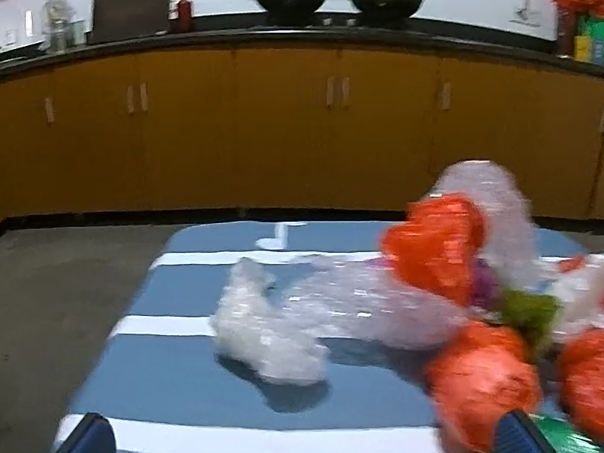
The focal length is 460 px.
[request] Suppose someone pokes the orange-red plastic bag at (430,250) so it slides left in the picture; does it go toward the centre or away from the centre of the frame?
[reply] toward the centre
[request] Would swinging the camera left bring the orange-red plastic bag at (430,250) closer to the middle of the image?
[reply] no
